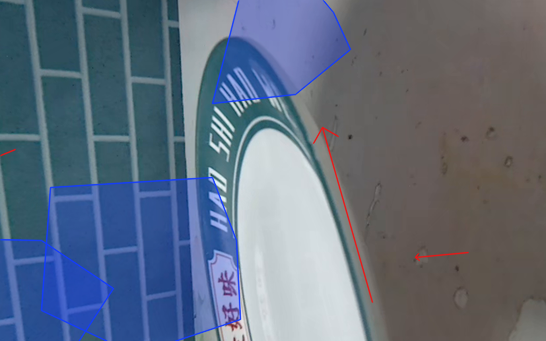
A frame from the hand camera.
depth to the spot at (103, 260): 59.4 centimeters
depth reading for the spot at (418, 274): 16.2 centimeters
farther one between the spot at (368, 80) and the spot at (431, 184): The spot at (368, 80)
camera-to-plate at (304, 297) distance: 15.4 centimeters
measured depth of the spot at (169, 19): 58.6 centimeters
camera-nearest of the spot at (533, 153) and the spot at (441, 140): The spot at (533, 153)
